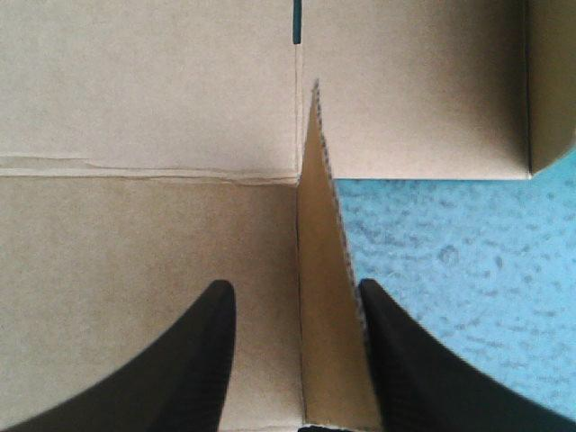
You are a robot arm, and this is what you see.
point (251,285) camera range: 0.189m.
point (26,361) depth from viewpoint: 0.175m.
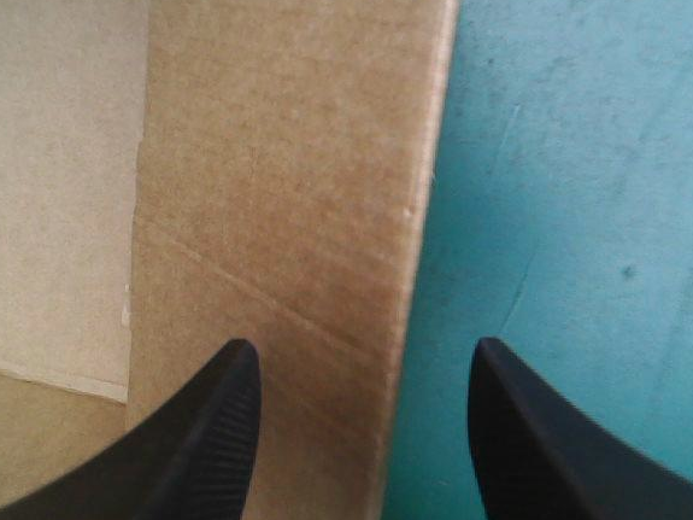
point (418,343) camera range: 0.226m.
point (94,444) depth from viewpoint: 0.249m.
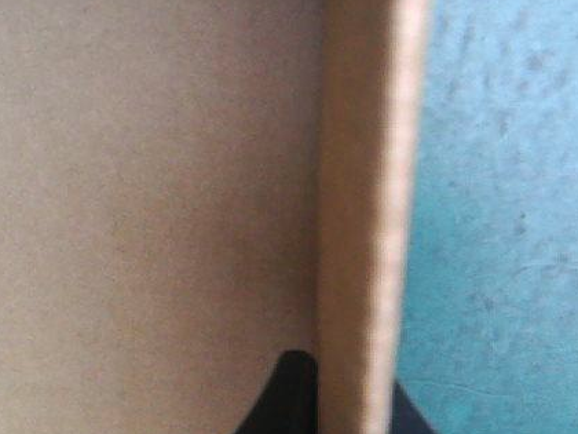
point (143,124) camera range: 0.153m.
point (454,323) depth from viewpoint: 0.168m.
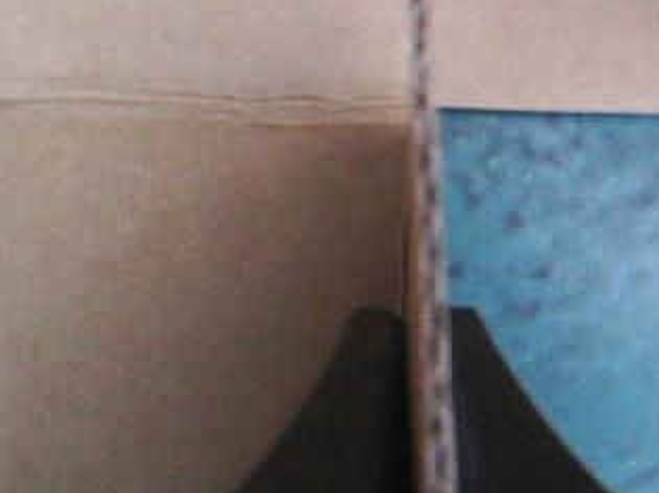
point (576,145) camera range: 0.162m.
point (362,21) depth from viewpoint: 0.162m.
